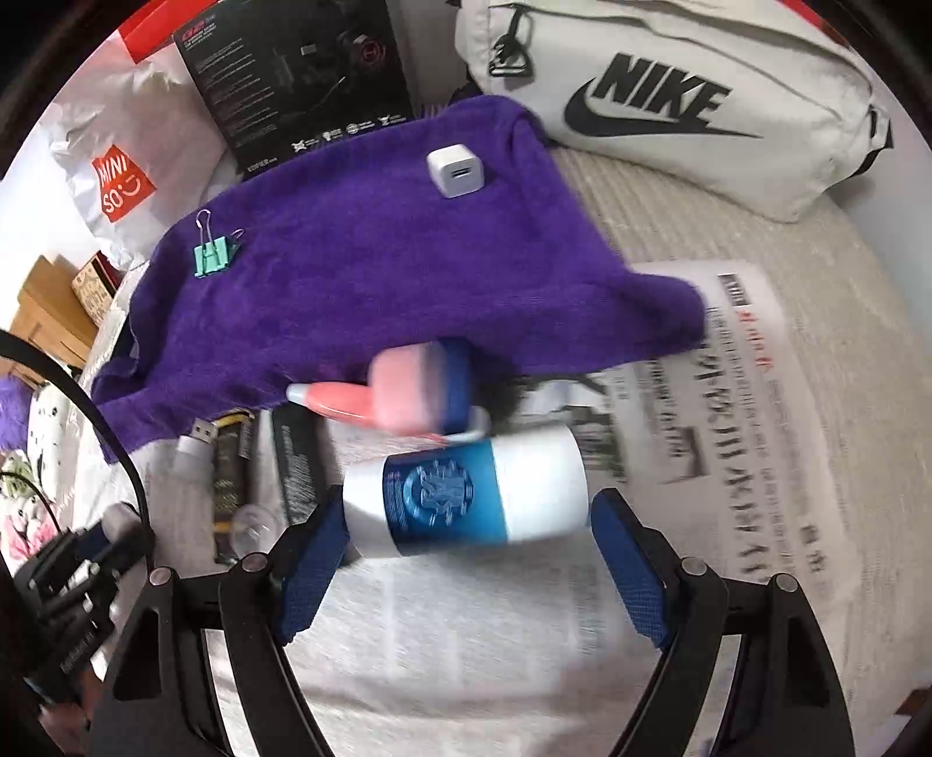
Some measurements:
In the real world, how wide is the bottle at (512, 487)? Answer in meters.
Approximately 0.03m.
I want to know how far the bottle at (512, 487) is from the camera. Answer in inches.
Approximately 4in.
